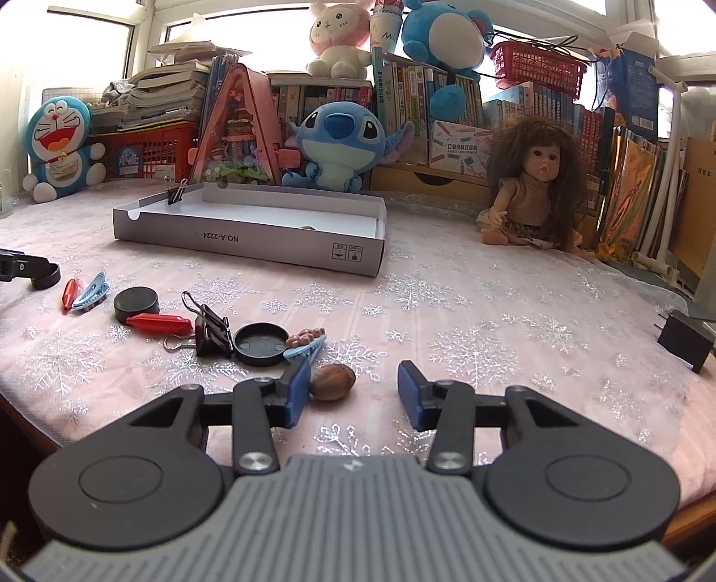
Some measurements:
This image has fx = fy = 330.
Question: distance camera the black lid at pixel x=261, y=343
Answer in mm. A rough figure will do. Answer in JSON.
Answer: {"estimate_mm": 190}

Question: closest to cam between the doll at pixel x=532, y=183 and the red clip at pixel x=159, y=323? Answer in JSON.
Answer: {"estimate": "red clip"}

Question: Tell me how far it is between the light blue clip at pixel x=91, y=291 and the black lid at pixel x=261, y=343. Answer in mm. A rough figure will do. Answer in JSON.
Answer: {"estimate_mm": 143}

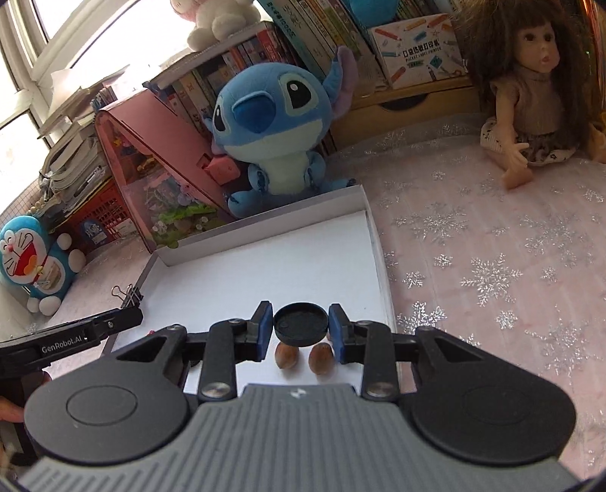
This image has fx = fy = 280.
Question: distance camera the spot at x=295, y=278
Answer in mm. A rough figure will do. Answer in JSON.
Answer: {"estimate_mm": 270}

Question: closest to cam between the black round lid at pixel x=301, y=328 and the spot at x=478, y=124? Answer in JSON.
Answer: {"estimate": "black round lid at pixel x=301, y=328"}

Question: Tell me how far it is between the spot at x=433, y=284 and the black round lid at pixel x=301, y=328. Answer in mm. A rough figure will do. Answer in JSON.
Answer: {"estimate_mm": 126}

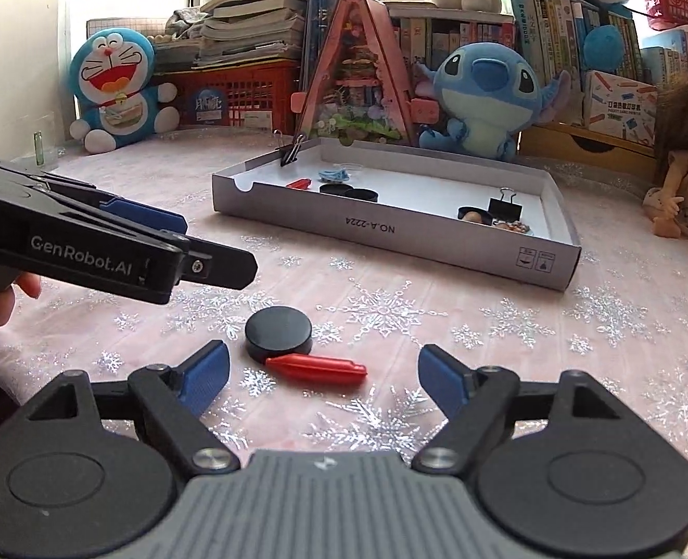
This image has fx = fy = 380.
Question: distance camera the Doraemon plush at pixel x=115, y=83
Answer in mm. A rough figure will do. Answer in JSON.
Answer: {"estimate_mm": 549}

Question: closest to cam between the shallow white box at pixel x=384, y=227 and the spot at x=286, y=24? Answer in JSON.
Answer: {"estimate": "shallow white box at pixel x=384, y=227"}

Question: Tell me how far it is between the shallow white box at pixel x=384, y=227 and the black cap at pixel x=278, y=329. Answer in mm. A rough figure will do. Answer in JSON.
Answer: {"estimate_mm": 122}

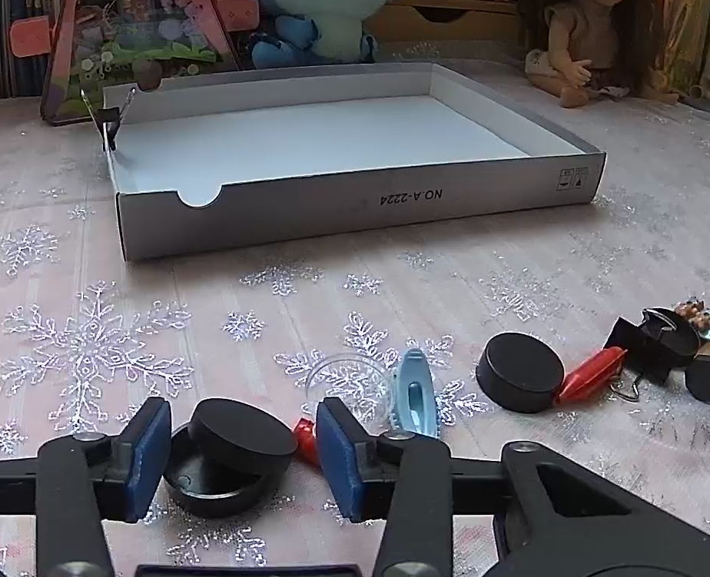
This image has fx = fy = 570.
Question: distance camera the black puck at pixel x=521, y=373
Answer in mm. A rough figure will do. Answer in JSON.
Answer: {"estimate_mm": 204}

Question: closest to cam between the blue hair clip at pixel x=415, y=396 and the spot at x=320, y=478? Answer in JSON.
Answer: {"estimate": "spot at x=320, y=478"}

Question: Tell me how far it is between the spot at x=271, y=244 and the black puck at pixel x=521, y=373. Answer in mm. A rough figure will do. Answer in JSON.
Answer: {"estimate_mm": 137}

